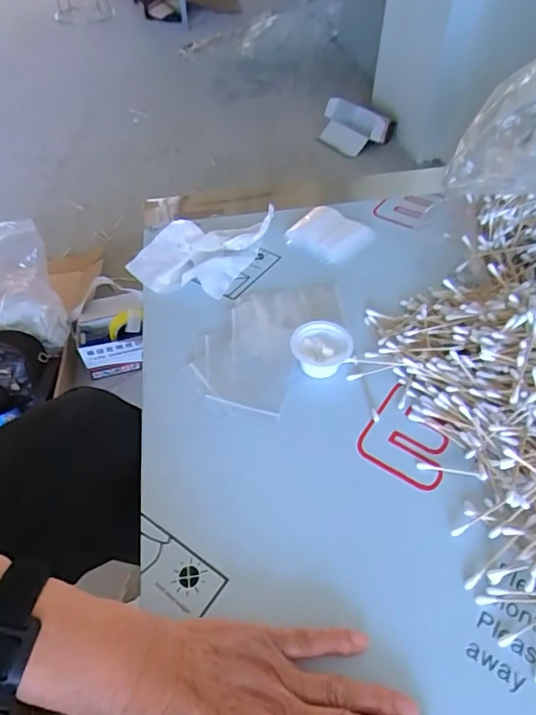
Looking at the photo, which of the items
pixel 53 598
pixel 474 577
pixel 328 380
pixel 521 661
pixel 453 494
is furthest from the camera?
pixel 328 380

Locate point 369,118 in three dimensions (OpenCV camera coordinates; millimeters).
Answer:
(338, -794, 1589)

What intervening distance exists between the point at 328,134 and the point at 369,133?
0.508 feet

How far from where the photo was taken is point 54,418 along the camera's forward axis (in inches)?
15.13

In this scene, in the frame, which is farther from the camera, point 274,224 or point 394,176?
point 394,176

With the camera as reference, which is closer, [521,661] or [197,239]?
[521,661]

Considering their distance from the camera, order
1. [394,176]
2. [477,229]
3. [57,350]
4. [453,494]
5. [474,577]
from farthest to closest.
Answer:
[57,350]
[394,176]
[477,229]
[453,494]
[474,577]

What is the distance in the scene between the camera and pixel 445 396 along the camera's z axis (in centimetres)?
40.1

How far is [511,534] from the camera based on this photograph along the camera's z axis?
1.097 ft

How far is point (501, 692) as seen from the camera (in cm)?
28.5

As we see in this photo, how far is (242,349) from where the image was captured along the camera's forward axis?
0.46 metres

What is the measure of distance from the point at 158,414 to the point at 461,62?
58.77 inches

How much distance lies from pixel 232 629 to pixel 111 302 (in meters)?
0.88

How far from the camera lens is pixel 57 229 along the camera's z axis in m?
1.44

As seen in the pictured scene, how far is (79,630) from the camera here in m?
0.25

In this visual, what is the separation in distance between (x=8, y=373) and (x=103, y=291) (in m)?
0.30

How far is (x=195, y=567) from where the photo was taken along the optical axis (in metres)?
0.34

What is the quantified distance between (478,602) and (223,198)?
538 millimetres

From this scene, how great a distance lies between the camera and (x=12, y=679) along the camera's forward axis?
23.1 cm

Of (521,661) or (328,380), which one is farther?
(328,380)

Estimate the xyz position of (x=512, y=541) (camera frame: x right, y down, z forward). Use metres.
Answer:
(0.169, 0.127, 0.332)

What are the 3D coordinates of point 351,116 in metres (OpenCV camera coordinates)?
(0.281, -0.811, 1.610)

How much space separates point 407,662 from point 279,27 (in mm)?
2472
